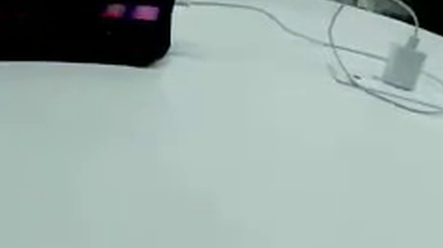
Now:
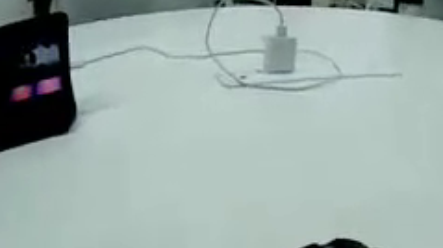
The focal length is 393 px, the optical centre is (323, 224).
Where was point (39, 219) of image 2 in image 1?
[75, 142]
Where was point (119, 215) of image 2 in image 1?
[159, 170]
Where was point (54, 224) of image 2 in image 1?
[86, 153]
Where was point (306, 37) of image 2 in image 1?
[436, 64]
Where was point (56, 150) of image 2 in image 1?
[131, 80]
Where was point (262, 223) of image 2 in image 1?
[317, 240]
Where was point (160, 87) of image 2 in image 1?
[266, 58]
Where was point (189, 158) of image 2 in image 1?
[266, 138]
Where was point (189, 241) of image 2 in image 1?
[223, 230]
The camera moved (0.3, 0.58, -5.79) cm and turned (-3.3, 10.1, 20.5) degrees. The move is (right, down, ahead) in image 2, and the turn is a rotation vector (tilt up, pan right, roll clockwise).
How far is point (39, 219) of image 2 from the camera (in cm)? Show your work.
Match in image 1: (75, 142)
Lens distortion: too large to triangulate
Estimated depth ≈ 25.0 cm
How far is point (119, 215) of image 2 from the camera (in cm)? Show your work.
Match in image 1: (159, 170)
Lens distortion: too large to triangulate
Estimated depth ≈ 26.7 cm
